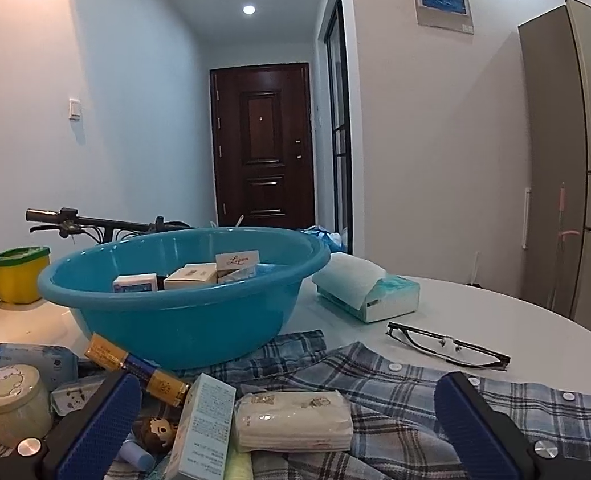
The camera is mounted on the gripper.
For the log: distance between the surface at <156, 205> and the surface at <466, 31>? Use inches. 85.7
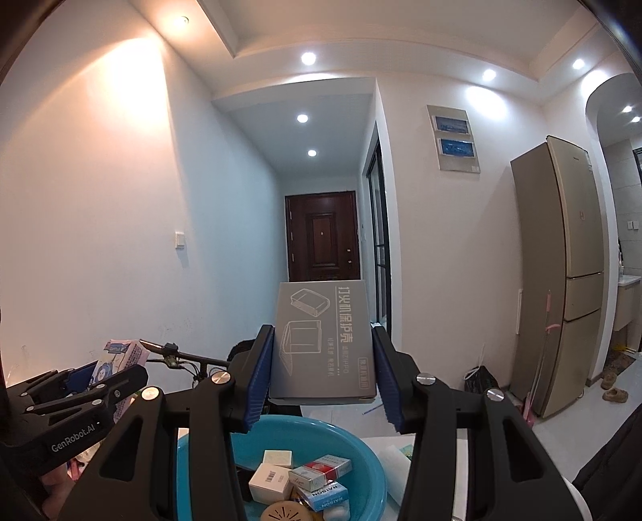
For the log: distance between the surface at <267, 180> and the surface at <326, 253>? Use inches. 62.9
